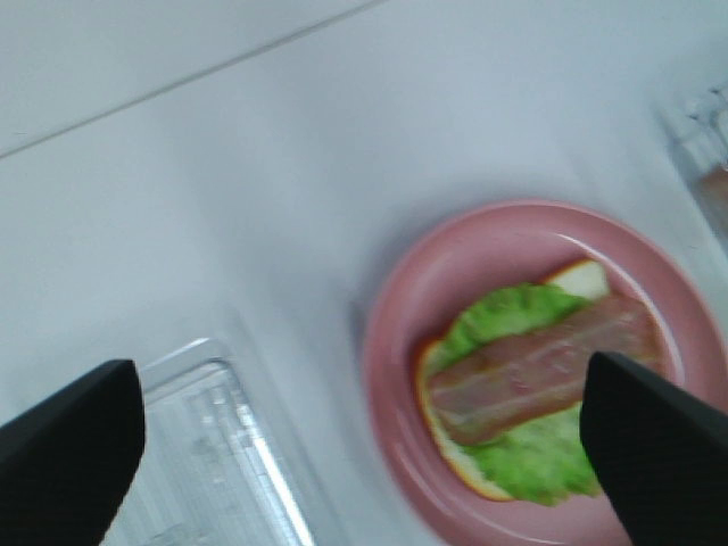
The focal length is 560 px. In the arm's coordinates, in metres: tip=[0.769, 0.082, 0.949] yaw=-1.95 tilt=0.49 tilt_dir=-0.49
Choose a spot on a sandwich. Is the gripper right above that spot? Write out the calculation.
Sandwich: at (498, 381)
Where the gripper would land: (331, 346)
Error right in the image ≈ 0.090 m
Error up in the image ≈ -0.015 m
Image right, in the arm's axes = (cos(yaw), sin(yaw)) = (cos(-1.95), sin(-1.95)) = (-0.370, -0.929)
Image up, in the arm's axes = (-sin(yaw), cos(yaw)) = (0.929, -0.370)
Move = error right · image right + error up · image up = 0.090 · (-0.370, -0.929) + (-0.015) · (0.929, -0.370) = (-0.047, -0.078) m
Target = tip + move = (0.769, 0.082) + (-0.047, -0.078) = (0.722, 0.004) m
Distance to move = √((-0.047)² + (-0.078)²) = 0.091 m
Lined up (within 0.02 m)? 0.091 ≥ 0.02, so no
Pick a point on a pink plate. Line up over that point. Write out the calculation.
Pink plate: at (516, 241)
Where the gripper would land: (331, 346)
Error right in the image ≈ 0.110 m
Error up in the image ≈ 0.064 m
Image right, in the arm's axes = (cos(yaw), sin(yaw)) = (cos(-1.95), sin(-1.95)) = (-0.370, -0.929)
Image up, in the arm's axes = (-sin(yaw), cos(yaw)) = (0.929, -0.370)
Move = error right · image right + error up · image up = 0.110 · (-0.370, -0.929) + 0.064 · (0.929, -0.370) = (0.019, -0.126) m
Target = tip + move = (0.769, 0.082) + (0.019, -0.126) = (0.788, -0.044) m
Distance to move = √(0.019² + (-0.126)²) = 0.127 m
Lined up already (within 0.02 m)? 0.127 ≥ 0.02, so no
